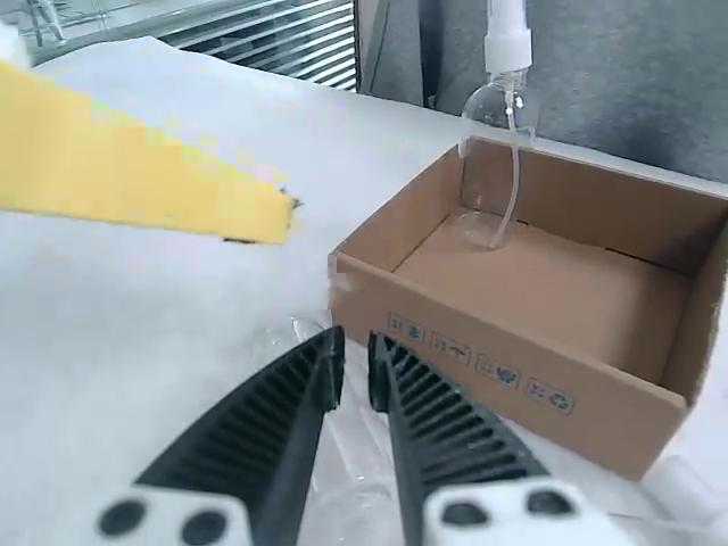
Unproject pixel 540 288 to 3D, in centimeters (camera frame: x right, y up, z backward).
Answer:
(9.6, -0.9, -29.6)

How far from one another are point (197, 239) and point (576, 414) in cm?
24.6

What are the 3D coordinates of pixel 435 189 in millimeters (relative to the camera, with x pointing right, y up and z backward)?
(37, 51, -313)

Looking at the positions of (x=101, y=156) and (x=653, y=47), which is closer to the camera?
(x=101, y=156)

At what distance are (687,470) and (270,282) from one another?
0.222 metres

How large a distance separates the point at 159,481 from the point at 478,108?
0.245 meters

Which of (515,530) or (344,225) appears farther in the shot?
(344,225)

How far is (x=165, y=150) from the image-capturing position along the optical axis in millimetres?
91

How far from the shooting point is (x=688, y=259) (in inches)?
11.33

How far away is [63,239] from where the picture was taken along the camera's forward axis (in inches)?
13.12

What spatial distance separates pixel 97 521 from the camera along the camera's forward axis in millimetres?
70

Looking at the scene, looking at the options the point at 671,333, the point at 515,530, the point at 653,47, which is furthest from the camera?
the point at 653,47

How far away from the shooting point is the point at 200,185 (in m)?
0.096

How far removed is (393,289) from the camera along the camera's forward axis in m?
0.228

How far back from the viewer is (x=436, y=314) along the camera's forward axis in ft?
0.721

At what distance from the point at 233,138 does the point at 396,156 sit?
5.56 inches

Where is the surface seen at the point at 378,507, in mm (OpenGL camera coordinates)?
(1, -90, -198)

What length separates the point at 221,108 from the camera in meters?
0.484

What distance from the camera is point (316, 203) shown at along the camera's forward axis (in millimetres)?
365

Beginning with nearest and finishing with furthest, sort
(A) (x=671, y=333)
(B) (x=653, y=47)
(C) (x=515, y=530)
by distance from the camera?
(C) (x=515, y=530) < (A) (x=671, y=333) < (B) (x=653, y=47)

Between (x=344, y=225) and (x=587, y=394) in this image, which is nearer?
(x=587, y=394)

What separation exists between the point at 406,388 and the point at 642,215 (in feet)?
0.768
